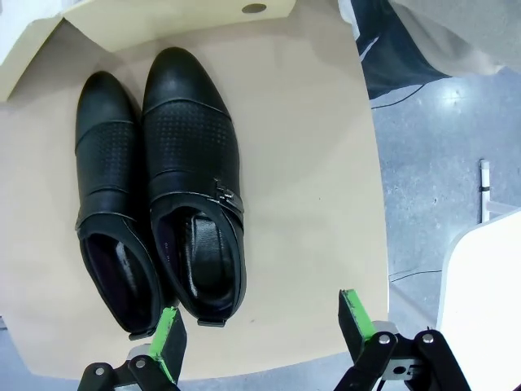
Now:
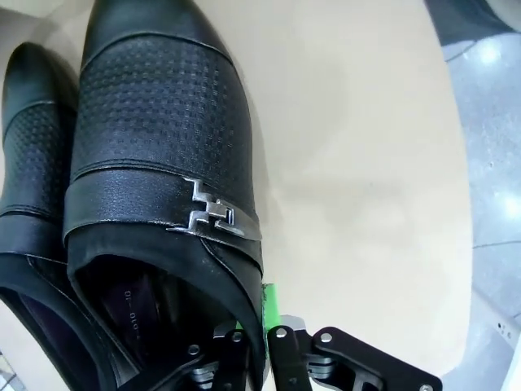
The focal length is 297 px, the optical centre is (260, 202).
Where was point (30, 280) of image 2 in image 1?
[123, 230]
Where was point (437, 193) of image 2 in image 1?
[359, 207]
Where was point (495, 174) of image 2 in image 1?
[438, 210]
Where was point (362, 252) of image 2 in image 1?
[311, 240]
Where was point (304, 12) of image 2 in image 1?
[291, 93]
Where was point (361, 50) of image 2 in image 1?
[321, 120]
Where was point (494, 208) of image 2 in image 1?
[436, 239]
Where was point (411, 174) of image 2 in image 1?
[343, 195]
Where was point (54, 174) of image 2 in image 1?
[134, 170]
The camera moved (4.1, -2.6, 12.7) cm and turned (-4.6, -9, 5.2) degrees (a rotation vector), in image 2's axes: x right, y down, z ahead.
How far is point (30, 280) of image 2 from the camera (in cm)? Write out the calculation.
Match in image 1: (123, 230)
Lens distortion: too large to triangulate
Depth by eye ≈ 11.2 cm
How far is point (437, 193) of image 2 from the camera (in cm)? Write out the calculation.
Match in image 1: (359, 207)
Lens distortion: too large to triangulate
Depth by eye ≈ 18.3 cm
